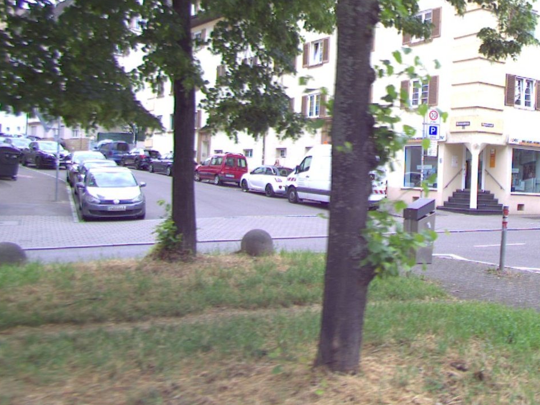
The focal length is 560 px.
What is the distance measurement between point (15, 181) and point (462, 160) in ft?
63.2

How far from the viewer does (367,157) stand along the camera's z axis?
10.5 ft

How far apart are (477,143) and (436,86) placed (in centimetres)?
334

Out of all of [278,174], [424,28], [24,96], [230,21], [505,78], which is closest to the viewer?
[24,96]

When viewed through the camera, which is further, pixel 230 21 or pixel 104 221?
pixel 104 221

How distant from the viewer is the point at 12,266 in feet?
23.6

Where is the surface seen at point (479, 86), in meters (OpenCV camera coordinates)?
(8.75, -4.66, 22.26)

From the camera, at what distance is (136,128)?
5761 mm

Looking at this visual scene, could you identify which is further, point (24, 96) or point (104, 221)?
point (104, 221)

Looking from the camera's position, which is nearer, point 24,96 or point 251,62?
point 24,96

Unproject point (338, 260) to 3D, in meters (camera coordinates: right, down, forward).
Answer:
(1.04, 0.84, 8.41)

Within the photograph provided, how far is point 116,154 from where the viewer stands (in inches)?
1835

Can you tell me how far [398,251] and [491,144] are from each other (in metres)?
22.4

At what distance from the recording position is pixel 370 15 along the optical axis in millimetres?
3060

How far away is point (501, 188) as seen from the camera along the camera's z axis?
23.1m

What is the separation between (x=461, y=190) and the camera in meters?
24.2

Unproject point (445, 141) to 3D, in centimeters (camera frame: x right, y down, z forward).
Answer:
(778, -260, 2389)

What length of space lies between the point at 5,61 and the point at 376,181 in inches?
128

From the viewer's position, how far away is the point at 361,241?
3.26 metres

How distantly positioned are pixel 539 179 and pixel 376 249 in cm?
2406

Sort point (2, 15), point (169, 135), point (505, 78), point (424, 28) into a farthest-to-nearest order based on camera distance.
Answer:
point (505, 78) > point (169, 135) > point (2, 15) > point (424, 28)

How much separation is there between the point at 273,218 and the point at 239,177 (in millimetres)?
11559

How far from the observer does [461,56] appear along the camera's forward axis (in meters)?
22.8
